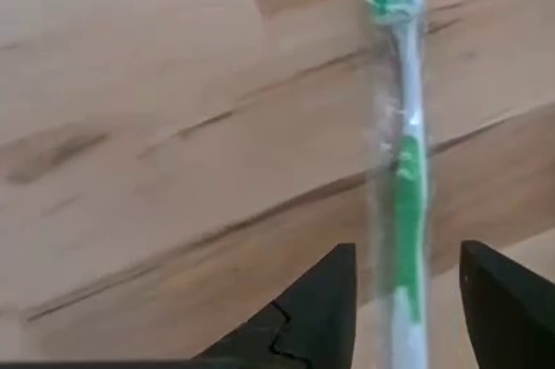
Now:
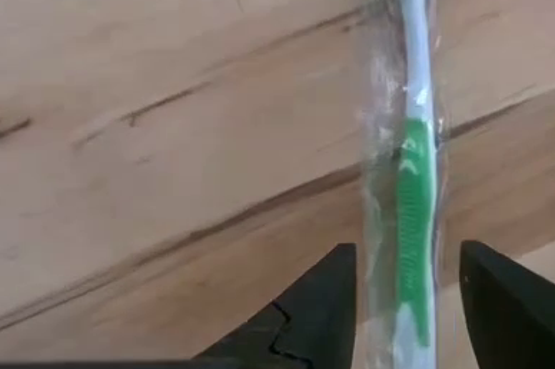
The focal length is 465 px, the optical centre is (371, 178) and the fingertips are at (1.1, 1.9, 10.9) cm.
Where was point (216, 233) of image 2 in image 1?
[248, 227]
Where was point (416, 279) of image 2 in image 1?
[410, 267]
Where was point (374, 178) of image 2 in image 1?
[375, 184]
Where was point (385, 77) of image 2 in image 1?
[384, 103]
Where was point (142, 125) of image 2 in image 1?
[191, 140]
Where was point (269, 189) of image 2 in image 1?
[290, 191]
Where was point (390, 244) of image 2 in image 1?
[389, 238]
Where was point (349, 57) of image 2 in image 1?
[356, 88]
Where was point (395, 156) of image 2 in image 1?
[393, 166]
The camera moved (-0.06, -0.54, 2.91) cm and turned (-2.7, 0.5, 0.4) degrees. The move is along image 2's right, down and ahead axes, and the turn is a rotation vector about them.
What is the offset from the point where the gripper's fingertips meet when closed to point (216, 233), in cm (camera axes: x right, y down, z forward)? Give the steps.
Match in image 1: (248, 227)
Lens distortion: small
Corrected for the turn = (248, 227) rotated by (2.7, -0.5, -0.4) degrees = (244, 206)
Parallax in x = 244 - 216 = 28 px
Pixels from centre = 244 - 371 = -127 px
Depth = (focal length * move right - pixels from centre * move ahead) / parallax = (465 * (-0.06) - (-127) * 2.91) / 28 = (-27.9 - (-369.57)) / 28 = 341.67 / 28 = 12.2 cm
Right of the camera = (x - centre x) * depth / focal length = (216 - 371) * 12.2 / 465 = -4.1 cm
Down from the camera = (y - centre y) * depth / focal length = (233 - 178) * 12.2 / 465 = 1.4 cm
Offset = (right, down, depth) - fingertips = (-4.1, 1.4, 12.2) - (1.1, 1.9, 10.9) = (-5.2, -0.5, 1.3) cm
Between the fingers? no
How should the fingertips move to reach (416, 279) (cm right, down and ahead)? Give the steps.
Match in image 1: (410, 267)
Lens distortion: small
Corrected for the turn = (410, 267) rotated by (2.7, -0.5, -0.4) degrees = (406, 244)
Parallax in y = 244 - 279 = -35 px
Pixels from centre = 244 - 178 = 66 px
Depth = (focal length * move down - pixels from centre * move ahead) / parallax = (465 * (-0.54) - 66 * 2.91) / (-35) = (-251.1 - 192.06) / (-35) = -443.16 / (-35) = 12.7 cm
Right of the camera = (x - centre x) * depth / focal length = (416 - 371) * 12.7 / 465 = 1.2 cm
Down from the camera = (y - centre y) * depth / focal length = (279 - 178) * 12.7 / 465 = 2.8 cm
Offset = (right, down, depth) - fingertips = (1.2, 2.8, 12.7) - (1.1, 1.9, 10.9) = (0.1, 0.9, 1.8) cm
Between the fingers? maybe
